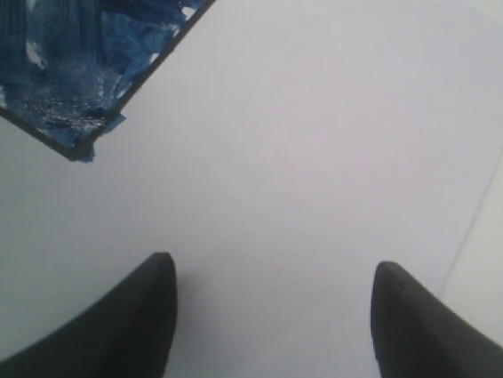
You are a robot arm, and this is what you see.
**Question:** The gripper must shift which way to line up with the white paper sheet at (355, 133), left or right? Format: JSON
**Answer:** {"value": "right"}

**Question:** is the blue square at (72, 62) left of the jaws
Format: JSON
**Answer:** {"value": true}

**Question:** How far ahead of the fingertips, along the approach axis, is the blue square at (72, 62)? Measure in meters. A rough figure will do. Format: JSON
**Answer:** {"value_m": 0.05}

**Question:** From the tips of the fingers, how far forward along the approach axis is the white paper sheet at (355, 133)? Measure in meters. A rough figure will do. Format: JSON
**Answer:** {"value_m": 0.05}

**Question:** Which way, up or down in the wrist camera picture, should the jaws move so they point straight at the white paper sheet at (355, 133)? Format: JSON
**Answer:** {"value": "up"}

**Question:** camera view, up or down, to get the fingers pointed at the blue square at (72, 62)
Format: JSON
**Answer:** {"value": "up"}

